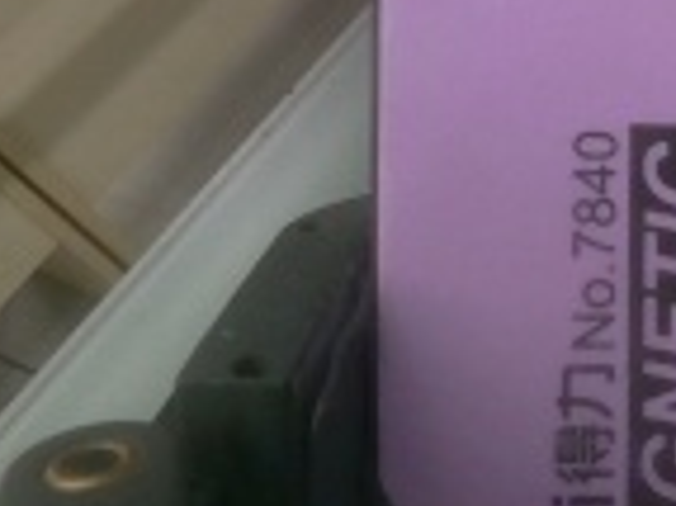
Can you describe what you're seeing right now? A purple object with dark printed lettering turned on its side fills the right part of the view, very close to the camera. Beside it is a dark mechanical part with holes, in front of a pale surface with a diagonal edge. Blurry tan and brown surfaces show in the upper left.
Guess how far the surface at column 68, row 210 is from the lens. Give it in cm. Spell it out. One hundred fifty-nine centimetres.
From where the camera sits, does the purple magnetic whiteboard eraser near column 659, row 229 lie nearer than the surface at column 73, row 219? Yep.
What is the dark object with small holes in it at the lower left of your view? It looks like a dark mechanical part, probably a piece of the gripper.
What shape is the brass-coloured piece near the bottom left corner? It is a round ring, which looks oval from this angle.
